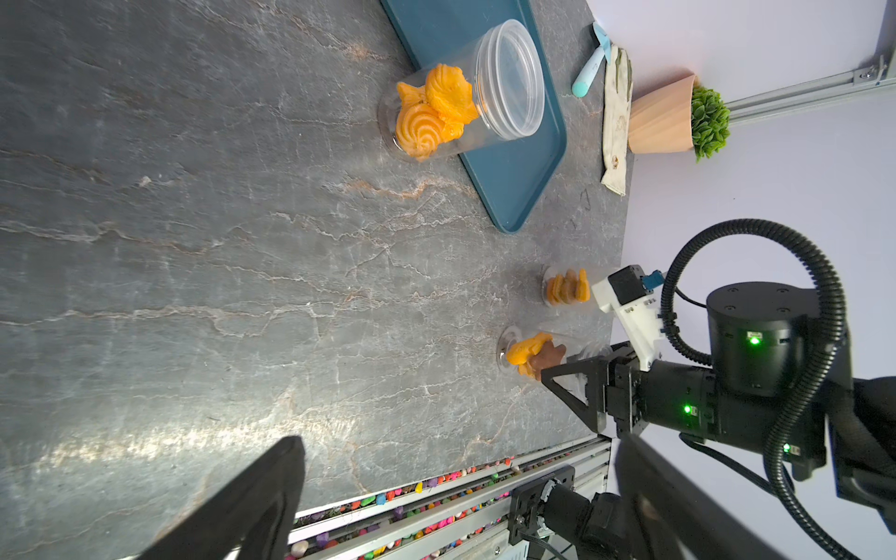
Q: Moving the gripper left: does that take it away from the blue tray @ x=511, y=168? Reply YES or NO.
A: YES
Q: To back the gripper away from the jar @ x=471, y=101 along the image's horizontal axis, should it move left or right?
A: left
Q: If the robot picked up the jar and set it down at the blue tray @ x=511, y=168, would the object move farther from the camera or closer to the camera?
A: farther
